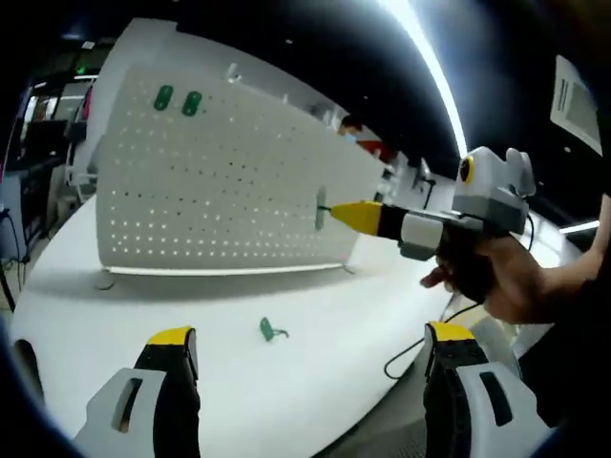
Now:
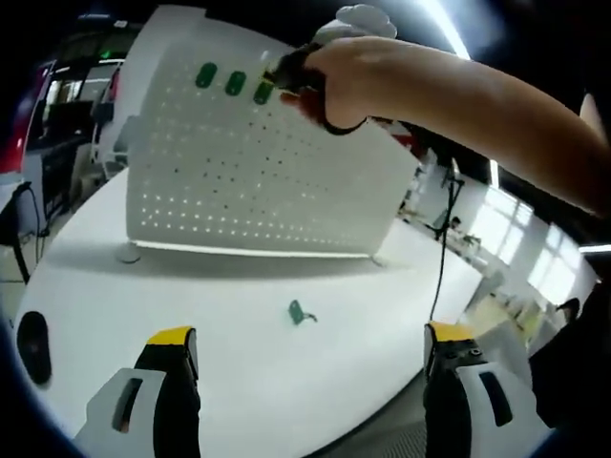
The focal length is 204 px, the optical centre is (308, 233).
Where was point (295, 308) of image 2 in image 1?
[265, 325]
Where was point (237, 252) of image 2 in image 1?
[207, 272]
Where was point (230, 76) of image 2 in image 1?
[186, 97]
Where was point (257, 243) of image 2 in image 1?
[225, 263]
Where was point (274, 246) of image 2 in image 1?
[242, 264]
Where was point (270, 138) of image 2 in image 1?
[229, 156]
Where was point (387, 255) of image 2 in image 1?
[359, 262]
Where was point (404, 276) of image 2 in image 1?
[379, 281]
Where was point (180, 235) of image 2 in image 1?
[150, 259]
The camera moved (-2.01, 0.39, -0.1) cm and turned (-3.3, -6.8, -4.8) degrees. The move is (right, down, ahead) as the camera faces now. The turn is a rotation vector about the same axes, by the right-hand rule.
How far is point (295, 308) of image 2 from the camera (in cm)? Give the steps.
Same point in image 1: (265, 325)
Lens distortion: too large to triangulate
Estimated depth ≈ 30.7 cm
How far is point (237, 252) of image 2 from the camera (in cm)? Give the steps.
Same point in image 1: (207, 272)
Lens distortion: too large to triangulate
Estimated depth ≈ 41.6 cm
